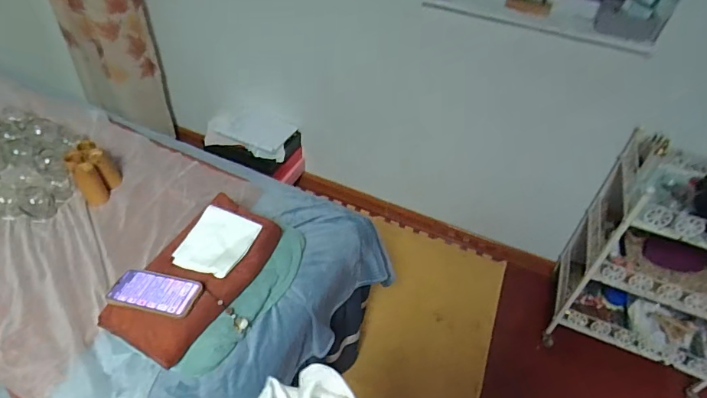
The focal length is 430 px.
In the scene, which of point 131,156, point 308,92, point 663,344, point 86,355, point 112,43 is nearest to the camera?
point 86,355

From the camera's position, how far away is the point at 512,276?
1586 mm

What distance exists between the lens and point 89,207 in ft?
3.34

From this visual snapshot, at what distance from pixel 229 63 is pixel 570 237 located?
1618 millimetres

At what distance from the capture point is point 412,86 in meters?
1.81

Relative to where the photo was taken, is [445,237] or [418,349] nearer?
[418,349]

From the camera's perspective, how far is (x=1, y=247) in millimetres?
924

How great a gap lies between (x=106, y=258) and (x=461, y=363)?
3.494ft

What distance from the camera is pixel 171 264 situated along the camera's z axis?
83.1 cm

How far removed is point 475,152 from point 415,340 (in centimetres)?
79.6

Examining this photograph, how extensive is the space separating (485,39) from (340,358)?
3.841ft

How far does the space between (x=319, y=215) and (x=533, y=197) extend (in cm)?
92.8

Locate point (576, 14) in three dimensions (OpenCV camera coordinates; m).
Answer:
(0.619, -0.513, 1.195)

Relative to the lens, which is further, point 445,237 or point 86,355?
point 445,237

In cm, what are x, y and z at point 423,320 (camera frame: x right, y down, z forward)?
(24.3, 42.1, 149.3)

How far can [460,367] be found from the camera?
1.37 metres

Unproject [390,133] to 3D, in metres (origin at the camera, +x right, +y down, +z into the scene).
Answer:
(0.170, -0.300, 1.976)

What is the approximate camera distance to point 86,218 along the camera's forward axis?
1.00 meters

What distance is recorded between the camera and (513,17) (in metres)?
1.27

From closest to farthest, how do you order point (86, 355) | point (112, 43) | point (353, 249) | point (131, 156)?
point (86, 355)
point (353, 249)
point (131, 156)
point (112, 43)

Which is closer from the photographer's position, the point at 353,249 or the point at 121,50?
the point at 353,249

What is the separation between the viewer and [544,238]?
1.59 m

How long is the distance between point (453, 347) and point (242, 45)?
154.4 centimetres
